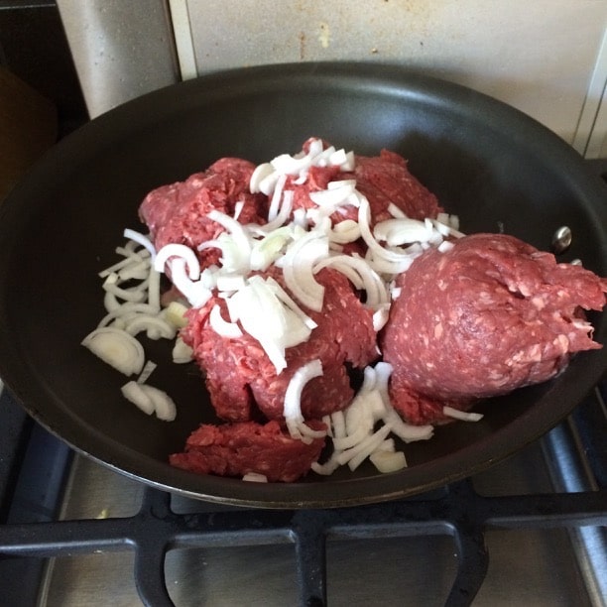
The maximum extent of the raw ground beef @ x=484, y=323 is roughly 4.1 inches.
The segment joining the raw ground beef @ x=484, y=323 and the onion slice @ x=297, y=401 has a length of 3.9 inches.
